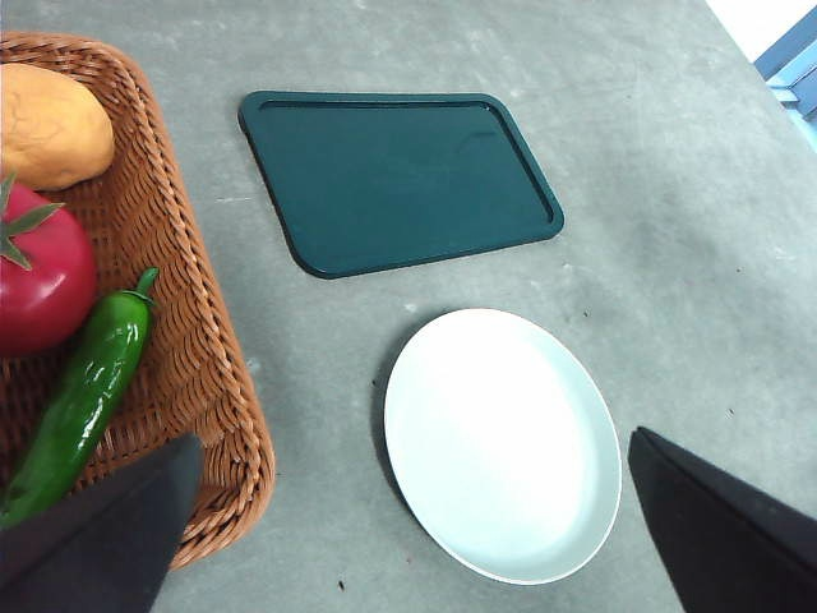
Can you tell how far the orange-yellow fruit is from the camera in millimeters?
300
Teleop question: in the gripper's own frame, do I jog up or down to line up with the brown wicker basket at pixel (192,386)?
down
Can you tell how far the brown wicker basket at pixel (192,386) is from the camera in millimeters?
302
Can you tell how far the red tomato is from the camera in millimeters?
261
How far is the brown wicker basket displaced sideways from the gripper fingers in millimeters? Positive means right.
-118
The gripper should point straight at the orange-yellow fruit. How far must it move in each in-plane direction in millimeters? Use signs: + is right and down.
-187, -51
